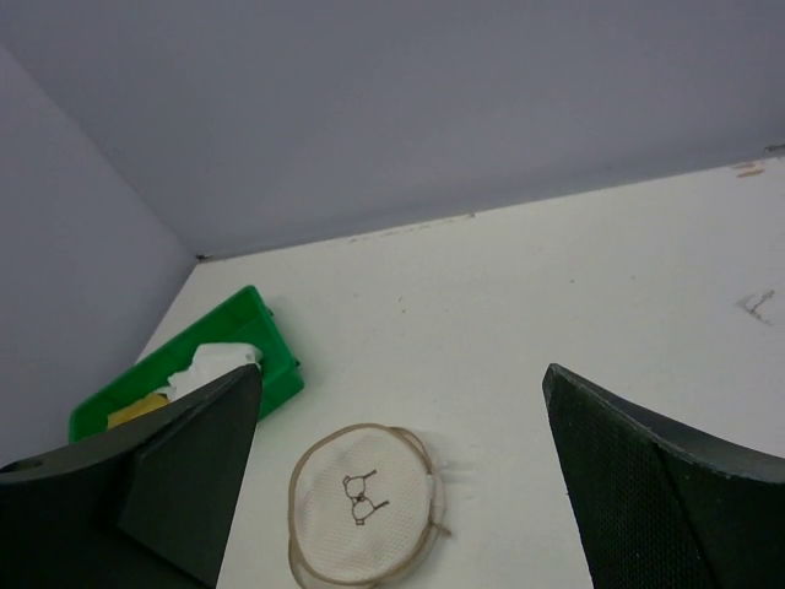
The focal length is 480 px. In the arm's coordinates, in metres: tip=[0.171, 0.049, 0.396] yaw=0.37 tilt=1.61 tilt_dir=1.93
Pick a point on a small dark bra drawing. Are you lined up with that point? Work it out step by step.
Small dark bra drawing: pixel (363, 508)
Where the gripper would land if lowered vertically: below the picture
Error right in the picture: about -0.187 m
Error up in the picture: about 0.088 m
Picture right, in the arm's axes = (cos(yaw), sin(yaw)) = (cos(0.37), sin(0.37)) = (0.932, 0.362)
Picture up, in the arm's axes = (-sin(yaw), cos(yaw)) = (-0.362, 0.932)
Move = error right * picture right + error up * picture up = -0.187 * (0.932, 0.362) + 0.088 * (-0.362, 0.932) = (-0.206, 0.014) m
Target = tip + move = (0.171, 0.049) + (-0.206, 0.014) = (-0.035, 0.063) m
Length of the move = sqrt((-0.206)^2 + 0.014^2) = 0.206 m
Lined up (within 0.02 m)? 0.206 >= 0.02, so no
